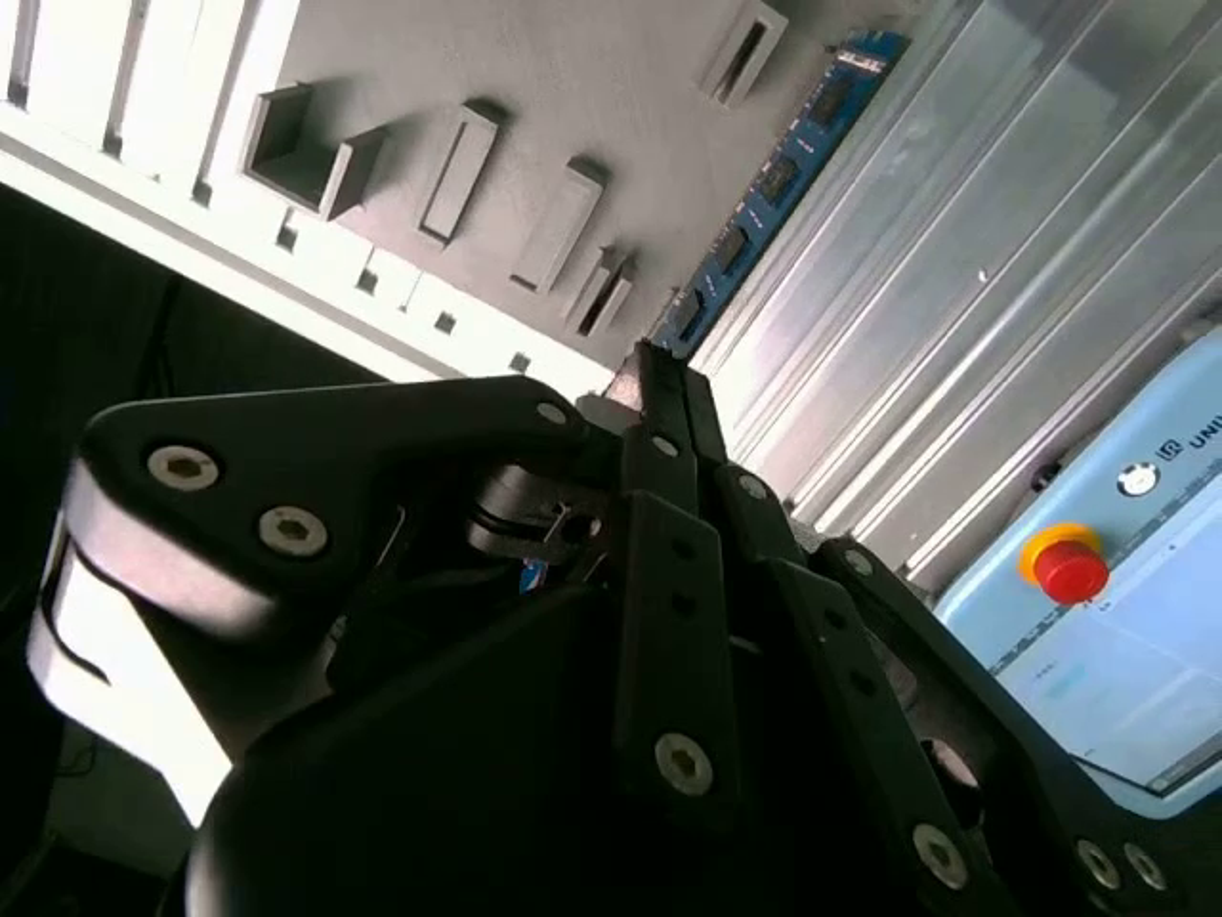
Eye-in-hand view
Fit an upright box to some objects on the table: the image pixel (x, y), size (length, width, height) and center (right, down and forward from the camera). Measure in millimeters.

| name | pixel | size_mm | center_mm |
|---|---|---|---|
| gray U-shaped bracket | [277, 155] | [44, 37, 46] | [-114, -123, 299] |
| gray plastic slot holder | [600, 298] | [33, 19, 32] | [-4, -73, 330] |

